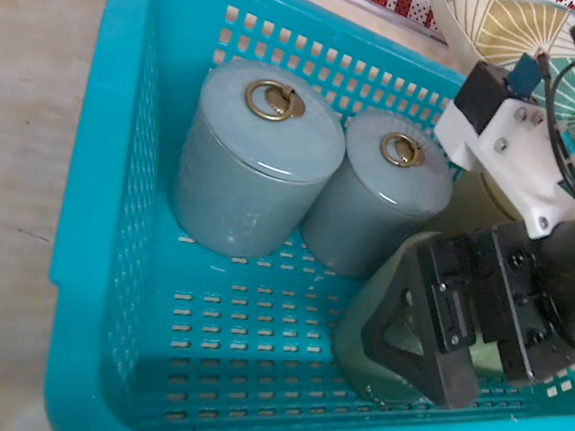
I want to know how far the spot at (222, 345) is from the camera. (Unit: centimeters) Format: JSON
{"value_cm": 31.0}

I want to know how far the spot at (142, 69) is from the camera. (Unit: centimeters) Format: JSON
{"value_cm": 26.8}

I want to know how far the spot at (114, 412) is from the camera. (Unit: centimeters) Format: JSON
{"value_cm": 18.6}

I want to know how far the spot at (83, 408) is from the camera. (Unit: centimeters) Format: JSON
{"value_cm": 17.4}

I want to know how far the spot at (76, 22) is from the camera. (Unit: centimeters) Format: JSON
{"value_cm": 40.3}

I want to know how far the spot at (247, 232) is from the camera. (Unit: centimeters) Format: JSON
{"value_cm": 31.8}

